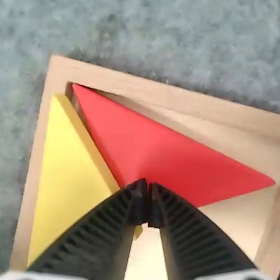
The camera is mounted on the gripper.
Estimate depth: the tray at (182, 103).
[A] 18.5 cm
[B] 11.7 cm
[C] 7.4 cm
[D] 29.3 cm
[B]

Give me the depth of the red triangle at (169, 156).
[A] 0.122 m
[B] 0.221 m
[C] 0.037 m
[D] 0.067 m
[A]

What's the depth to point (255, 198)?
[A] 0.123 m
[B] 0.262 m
[A]

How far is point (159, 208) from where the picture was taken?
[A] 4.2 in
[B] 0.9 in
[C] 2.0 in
[A]

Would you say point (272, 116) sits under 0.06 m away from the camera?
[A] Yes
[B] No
[B]

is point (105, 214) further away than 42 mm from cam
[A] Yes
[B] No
[A]

